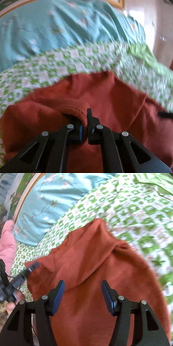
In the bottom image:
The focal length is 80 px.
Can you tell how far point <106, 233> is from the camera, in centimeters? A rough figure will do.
20
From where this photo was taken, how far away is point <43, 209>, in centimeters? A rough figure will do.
40
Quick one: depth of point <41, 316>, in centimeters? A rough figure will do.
5
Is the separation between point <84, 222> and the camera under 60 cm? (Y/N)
Y
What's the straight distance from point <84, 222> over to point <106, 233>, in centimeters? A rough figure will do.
19
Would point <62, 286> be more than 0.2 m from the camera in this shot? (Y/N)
N
